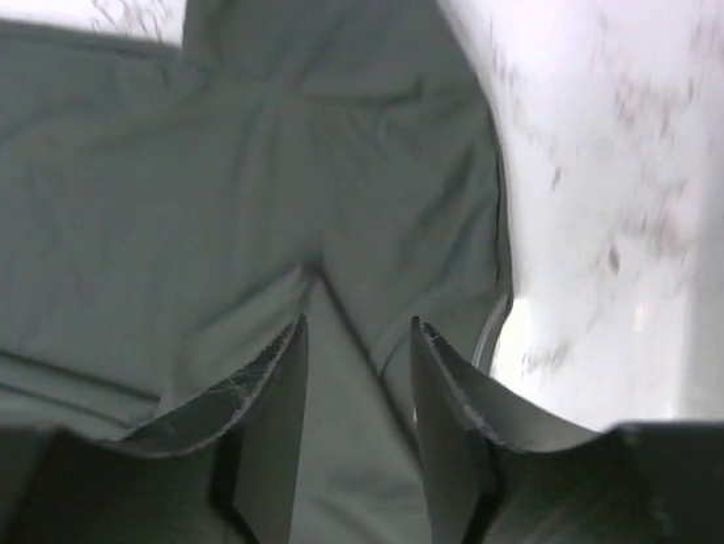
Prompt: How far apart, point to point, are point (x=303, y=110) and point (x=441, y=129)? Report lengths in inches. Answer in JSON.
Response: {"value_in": 3.3}

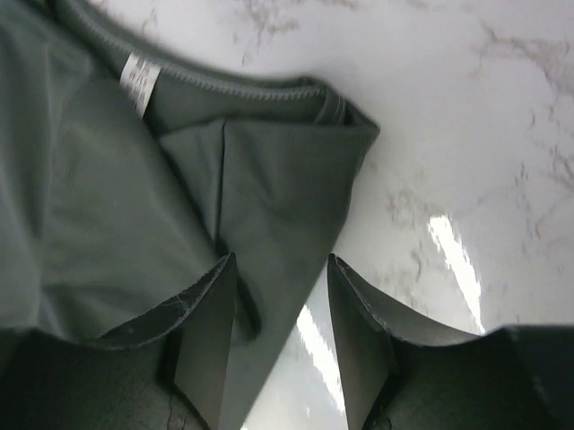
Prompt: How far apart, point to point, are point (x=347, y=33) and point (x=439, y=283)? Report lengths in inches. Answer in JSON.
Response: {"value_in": 5.0}

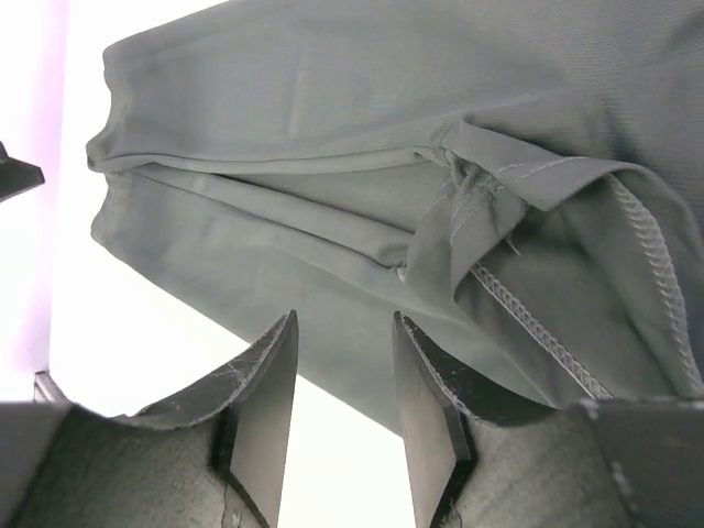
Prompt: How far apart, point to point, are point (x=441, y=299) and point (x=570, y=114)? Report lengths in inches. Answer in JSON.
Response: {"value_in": 3.3}

